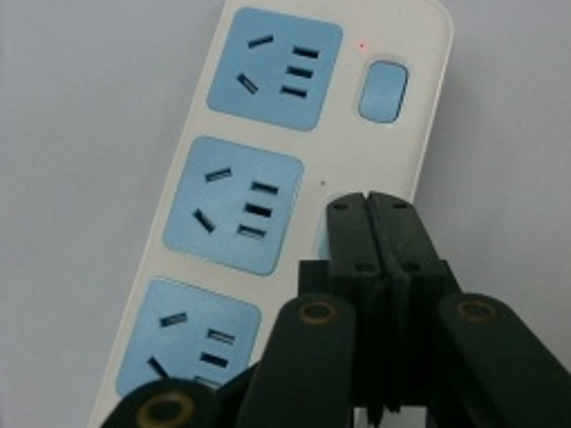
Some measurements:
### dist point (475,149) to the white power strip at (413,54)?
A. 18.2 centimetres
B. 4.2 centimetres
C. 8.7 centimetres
B

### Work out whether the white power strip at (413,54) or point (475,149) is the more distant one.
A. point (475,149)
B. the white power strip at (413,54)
A

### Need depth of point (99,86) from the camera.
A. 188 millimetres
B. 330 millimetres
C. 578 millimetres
A

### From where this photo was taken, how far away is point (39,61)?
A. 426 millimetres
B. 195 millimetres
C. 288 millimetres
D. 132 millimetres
B

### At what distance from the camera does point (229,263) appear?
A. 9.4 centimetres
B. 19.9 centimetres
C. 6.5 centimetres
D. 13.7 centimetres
D

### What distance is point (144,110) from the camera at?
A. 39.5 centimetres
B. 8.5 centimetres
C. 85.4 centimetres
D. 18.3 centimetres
D

